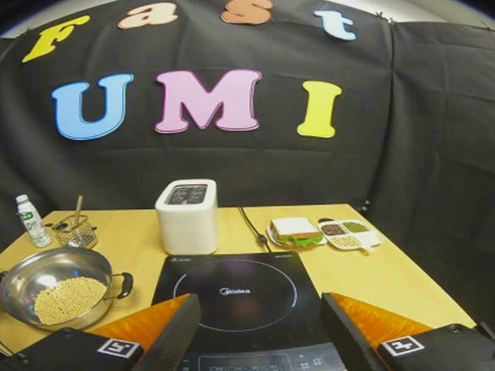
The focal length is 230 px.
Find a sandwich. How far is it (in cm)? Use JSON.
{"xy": [293, 231], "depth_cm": 54.5}
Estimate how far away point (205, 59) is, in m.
0.56
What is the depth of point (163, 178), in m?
0.79
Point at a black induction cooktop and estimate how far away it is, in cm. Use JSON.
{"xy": [260, 343], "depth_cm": 26.6}
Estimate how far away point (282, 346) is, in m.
0.26
